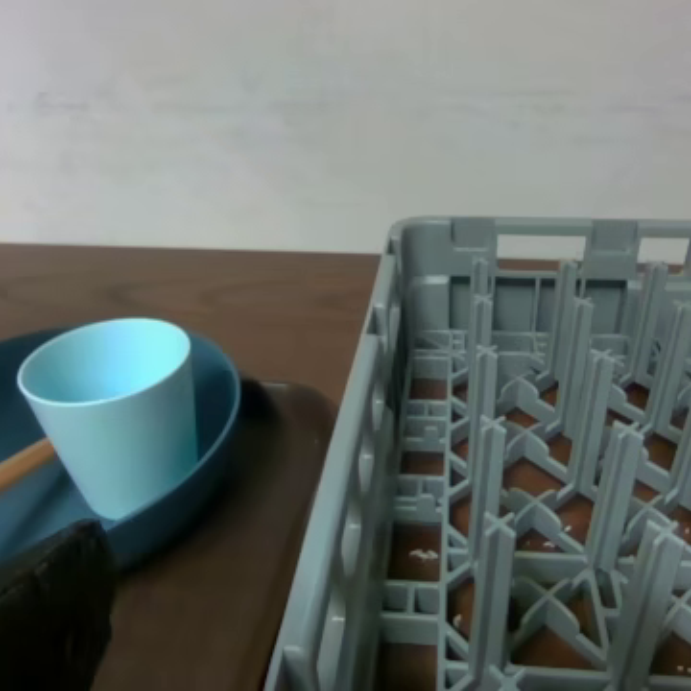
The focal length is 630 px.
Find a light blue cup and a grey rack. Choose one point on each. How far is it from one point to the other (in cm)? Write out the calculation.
Light blue cup: at (106, 377), depth ~ 30.8 cm
Grey rack: at (549, 501), depth ~ 31.5 cm
Difference across the image ~ 23.0 cm
Depth difference = 31.5 - 30.8 = 0.7 cm
Total distance = sqrt(difference across the image**2 + depth difference**2) = sqrt(23.0**2 + 0.7**2) = 23.0 cm
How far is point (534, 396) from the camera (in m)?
0.348
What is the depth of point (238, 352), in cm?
46.5
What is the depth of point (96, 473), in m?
0.287
